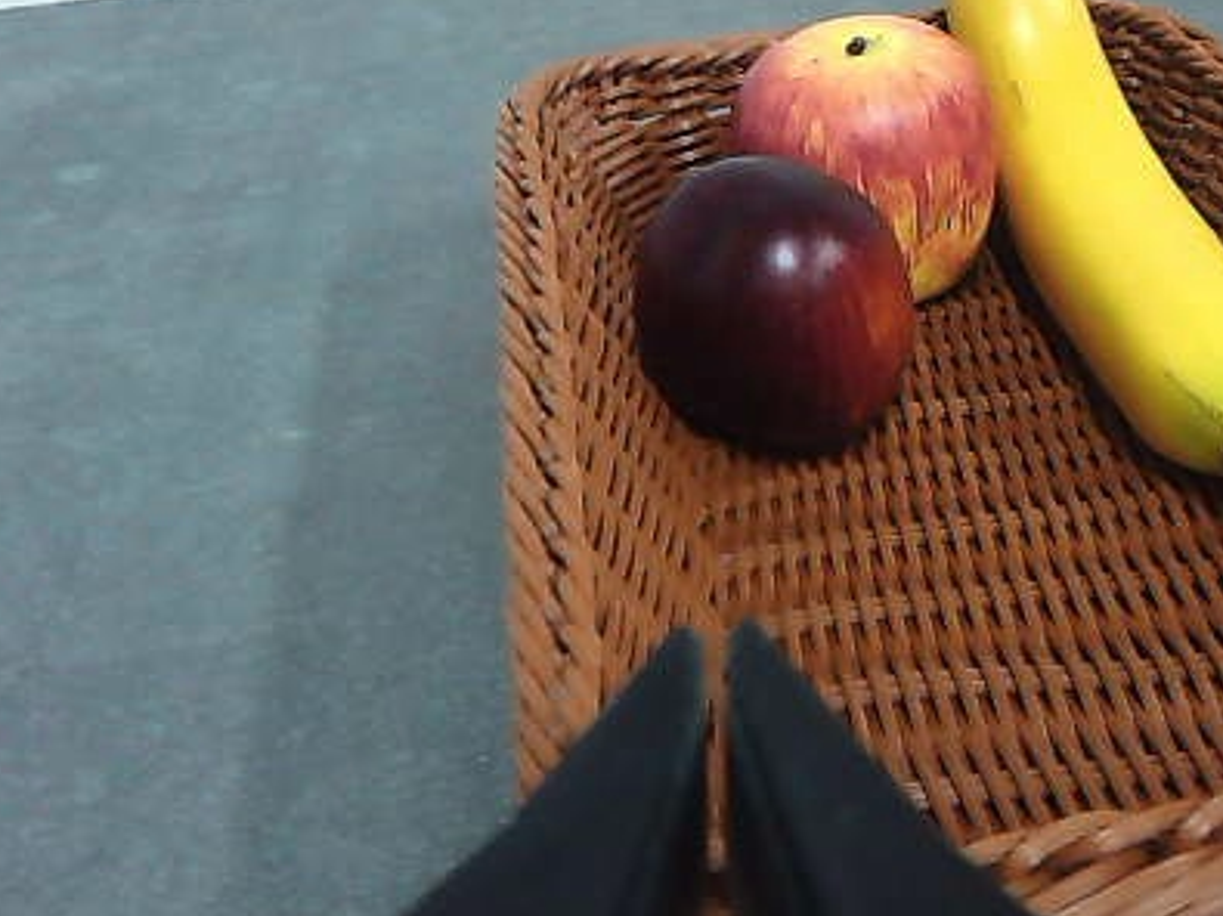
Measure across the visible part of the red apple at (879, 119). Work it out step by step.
Physical size ~ 6.9 cm
Edges: (787, 38), (990, 216)
Apparent size = sqrt((990 - 787)**2 + (216 - 38)**2) = 270 px
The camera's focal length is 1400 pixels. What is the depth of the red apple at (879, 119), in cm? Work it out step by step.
Distance from the camera = focal length * physical size / apparent size = 1400 * 6.9 / 270 = 35.8 cm
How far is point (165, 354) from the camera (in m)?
0.401
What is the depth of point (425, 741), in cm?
27.3
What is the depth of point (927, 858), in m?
0.083
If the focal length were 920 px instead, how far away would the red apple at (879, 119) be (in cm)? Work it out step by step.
Distance from the camera = focal length * physical size / apparent size = 920 * 6.9 / 270 = 23.5 cm
